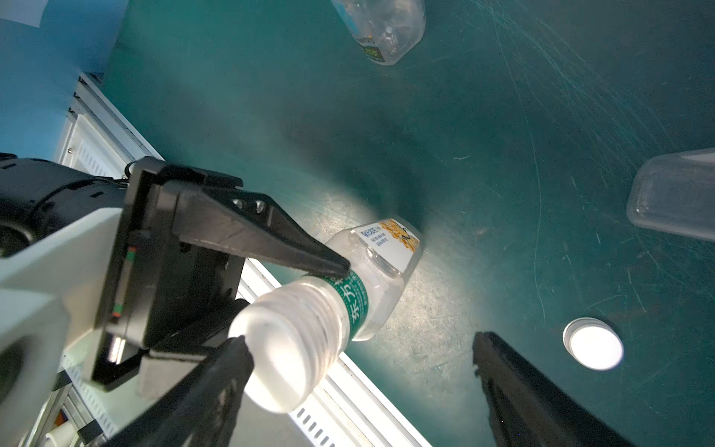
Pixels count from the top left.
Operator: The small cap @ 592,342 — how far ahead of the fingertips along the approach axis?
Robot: roughly 9.3 cm
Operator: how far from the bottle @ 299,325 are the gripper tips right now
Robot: roughly 2.5 cm
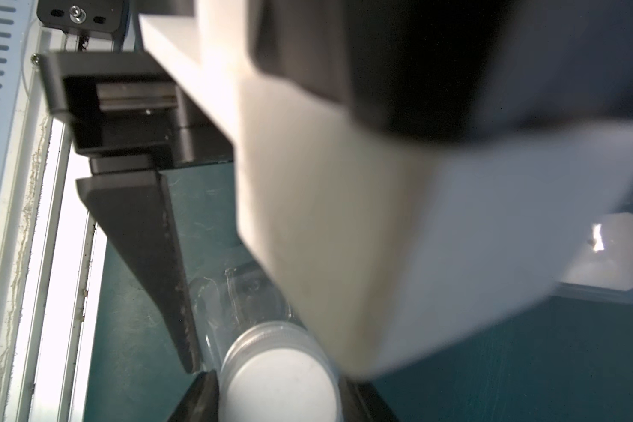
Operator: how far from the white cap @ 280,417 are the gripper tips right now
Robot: roughly 0.9 cm
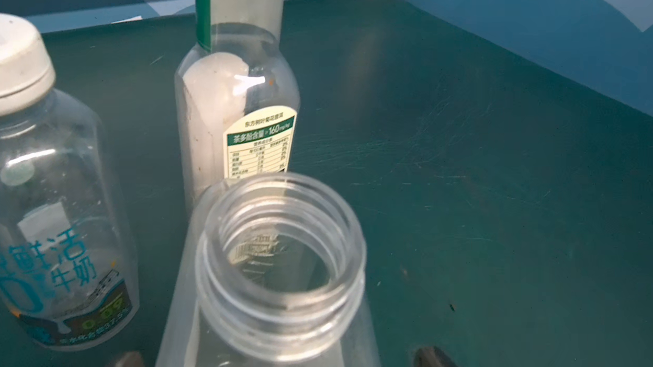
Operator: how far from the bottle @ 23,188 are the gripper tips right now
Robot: roughly 10.4 cm
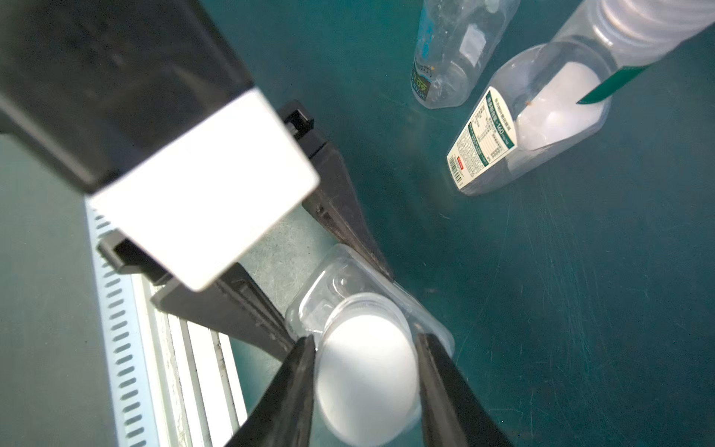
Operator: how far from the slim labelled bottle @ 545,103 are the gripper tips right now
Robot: roughly 15.9 cm
